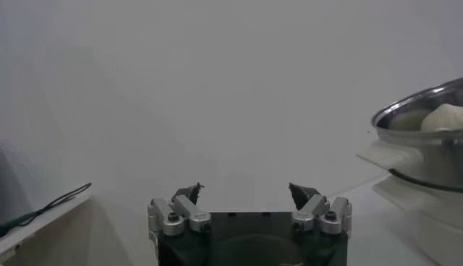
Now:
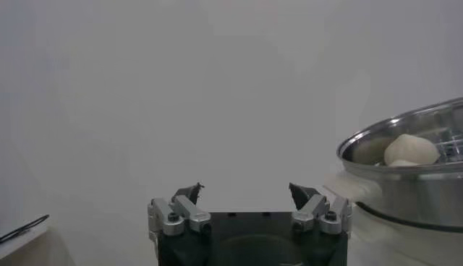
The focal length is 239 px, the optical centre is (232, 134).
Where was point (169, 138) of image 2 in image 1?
[199, 113]
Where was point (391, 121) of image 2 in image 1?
[433, 91]
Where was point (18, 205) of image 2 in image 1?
[64, 175]
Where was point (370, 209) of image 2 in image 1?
[407, 177]
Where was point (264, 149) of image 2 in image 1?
[292, 124]
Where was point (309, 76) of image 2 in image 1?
[340, 48]
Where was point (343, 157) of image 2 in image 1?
[378, 126]
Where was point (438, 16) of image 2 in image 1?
out of view
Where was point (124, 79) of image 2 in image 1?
[154, 55]
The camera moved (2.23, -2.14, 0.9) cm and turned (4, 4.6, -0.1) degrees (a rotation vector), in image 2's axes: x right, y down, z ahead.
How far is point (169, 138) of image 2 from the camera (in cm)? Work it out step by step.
In image 1: (199, 113)
Lens distortion: small
Corrected for the turn = (199, 113) rotated by (-4, -4.6, 0.1) degrees = (179, 129)
Disparity in x = 179 − 169 = 10 px
Pixels from centre = 179 − 232 = -53 px
Depth = (focal length × move right − pixels from centre × move ahead) / disparity = (239 × 2.23 − (-53) × 0.9) / 10 = (532.97 − (-47.7)) / 10 = 580.67 / 10 = 58.1 cm
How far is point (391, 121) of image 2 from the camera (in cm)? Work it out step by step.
In image 1: (433, 91)
Lens distortion: small
Corrected for the turn = (433, 91) rotated by (-4, -4.6, 0.1) degrees = (401, 110)
Disparity in y = 110 − 121 = -11 px
Pixels from centre = 110 − 134 = -24 px
Depth = (focal length × move down − pixels from centre × move ahead) / disparity = (239 × (-2.14) − (-24) × 0.9) / (-11) = (-511.46 − (-21.6)) / (-11) = -489.86 / (-11) = 44.5 cm
